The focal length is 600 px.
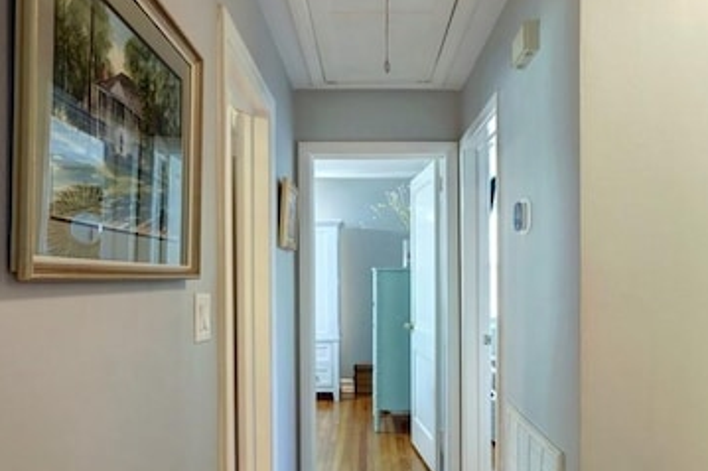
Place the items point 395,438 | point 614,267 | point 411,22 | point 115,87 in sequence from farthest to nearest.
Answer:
1. point 395,438
2. point 411,22
3. point 614,267
4. point 115,87

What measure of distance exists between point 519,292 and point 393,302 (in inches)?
109

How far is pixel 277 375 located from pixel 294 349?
1.84ft

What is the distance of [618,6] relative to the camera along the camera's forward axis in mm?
1546

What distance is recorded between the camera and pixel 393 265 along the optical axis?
252 inches

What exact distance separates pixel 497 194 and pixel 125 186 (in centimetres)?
184

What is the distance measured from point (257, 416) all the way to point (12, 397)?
1.92 meters

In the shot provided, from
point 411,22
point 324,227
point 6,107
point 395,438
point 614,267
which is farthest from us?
point 324,227

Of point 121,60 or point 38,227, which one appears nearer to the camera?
point 38,227

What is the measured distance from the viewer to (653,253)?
1.52 m

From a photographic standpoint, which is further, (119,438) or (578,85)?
(578,85)

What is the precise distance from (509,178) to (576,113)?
80cm

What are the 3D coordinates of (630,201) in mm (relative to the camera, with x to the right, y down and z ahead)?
(717, -85, 1522)

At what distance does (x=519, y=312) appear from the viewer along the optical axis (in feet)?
7.22

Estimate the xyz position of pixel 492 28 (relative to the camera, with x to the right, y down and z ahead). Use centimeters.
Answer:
(60, -89, 263)

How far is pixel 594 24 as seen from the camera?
60.9 inches

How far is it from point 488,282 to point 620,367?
1.87 metres

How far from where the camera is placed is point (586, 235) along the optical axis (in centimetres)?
152

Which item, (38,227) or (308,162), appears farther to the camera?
(308,162)

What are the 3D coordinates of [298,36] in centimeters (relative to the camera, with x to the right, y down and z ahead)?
(-24, -88, 275)

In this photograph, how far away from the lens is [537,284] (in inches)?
76.5

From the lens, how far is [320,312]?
20.4 ft

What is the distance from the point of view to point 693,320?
1.51 meters
